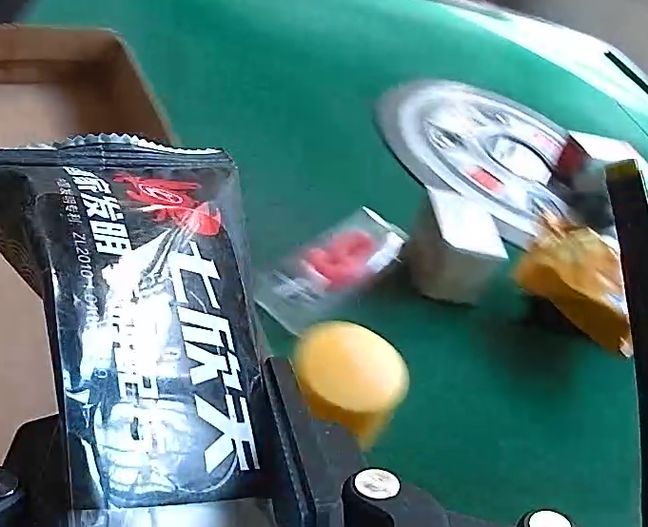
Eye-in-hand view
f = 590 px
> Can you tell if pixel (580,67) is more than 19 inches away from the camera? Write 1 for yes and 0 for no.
1
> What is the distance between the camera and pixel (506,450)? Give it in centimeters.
About 24 centimeters.
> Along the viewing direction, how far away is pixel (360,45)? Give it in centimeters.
About 53 centimeters.
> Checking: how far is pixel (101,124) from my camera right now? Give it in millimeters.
About 306 millimeters.
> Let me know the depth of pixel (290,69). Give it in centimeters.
About 45 centimeters.
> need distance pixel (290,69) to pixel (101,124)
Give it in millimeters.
About 188 millimeters.
